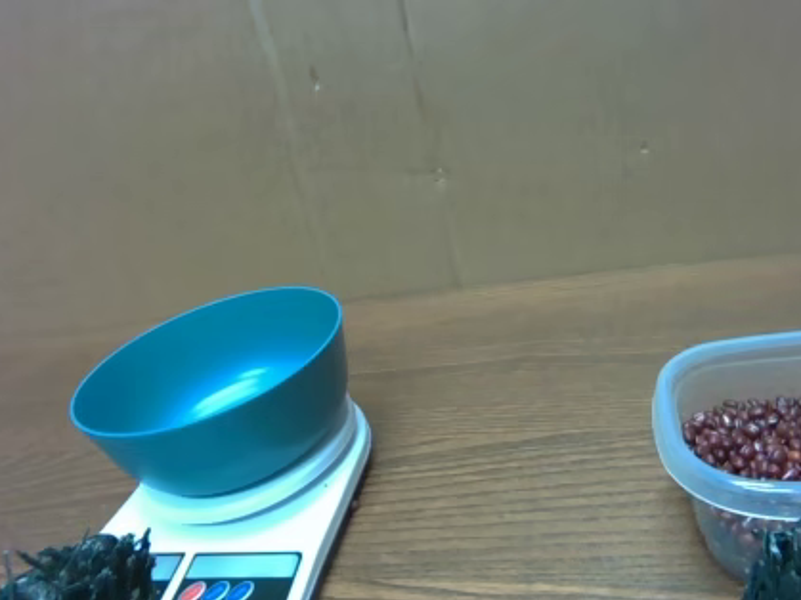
**If the wrist turned the camera toward the white kitchen scale at (241, 545), would it be turning right or left?**
left

**To bring the blue bowl at (203, 383) to the middle of the view, should the image content be dragged right or left?**
right

**Pushing it away from the image centre, which direction does the white kitchen scale at (241, 545) go: right or left?**
left

